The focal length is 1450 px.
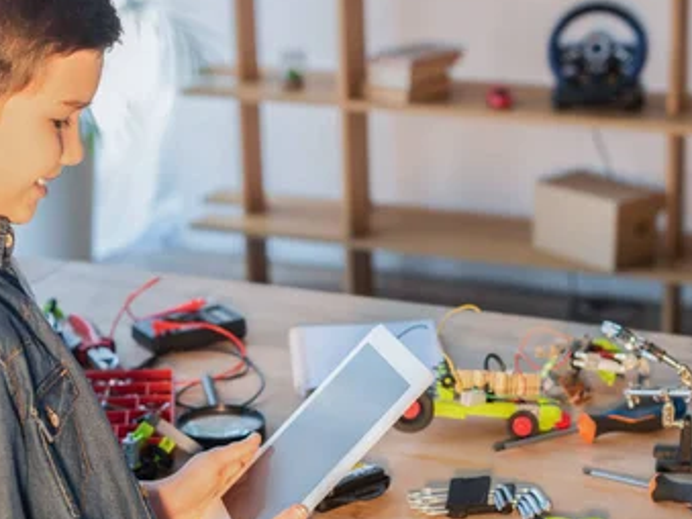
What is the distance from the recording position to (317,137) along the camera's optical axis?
4.63m

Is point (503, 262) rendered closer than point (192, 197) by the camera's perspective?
Yes

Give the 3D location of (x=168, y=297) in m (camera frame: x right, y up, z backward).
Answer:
(-0.27, -0.06, -2.18)

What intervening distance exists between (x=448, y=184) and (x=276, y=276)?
61 cm

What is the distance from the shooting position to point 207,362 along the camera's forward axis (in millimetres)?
1964

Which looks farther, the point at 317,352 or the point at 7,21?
the point at 317,352

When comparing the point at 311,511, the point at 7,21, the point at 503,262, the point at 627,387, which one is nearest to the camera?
the point at 7,21

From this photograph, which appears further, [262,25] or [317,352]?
[262,25]

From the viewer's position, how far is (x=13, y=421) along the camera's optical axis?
47.5 inches

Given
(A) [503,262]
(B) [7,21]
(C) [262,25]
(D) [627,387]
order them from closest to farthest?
1. (B) [7,21]
2. (D) [627,387]
3. (A) [503,262]
4. (C) [262,25]

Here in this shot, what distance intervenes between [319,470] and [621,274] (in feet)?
7.94

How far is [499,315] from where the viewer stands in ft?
6.82

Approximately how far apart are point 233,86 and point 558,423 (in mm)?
2552

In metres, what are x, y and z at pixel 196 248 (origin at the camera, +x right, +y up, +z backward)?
(-0.50, 0.04, -4.88)

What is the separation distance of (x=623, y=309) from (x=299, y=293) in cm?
225

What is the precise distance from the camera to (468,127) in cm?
443

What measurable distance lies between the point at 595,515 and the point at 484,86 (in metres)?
2.68

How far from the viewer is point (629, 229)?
378 cm

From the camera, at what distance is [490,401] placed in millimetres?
1769

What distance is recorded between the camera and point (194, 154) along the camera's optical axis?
15.9 ft

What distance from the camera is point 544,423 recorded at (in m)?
1.74

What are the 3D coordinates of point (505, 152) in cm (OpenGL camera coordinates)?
(48, 32, -440)

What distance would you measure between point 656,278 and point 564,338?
1893 millimetres
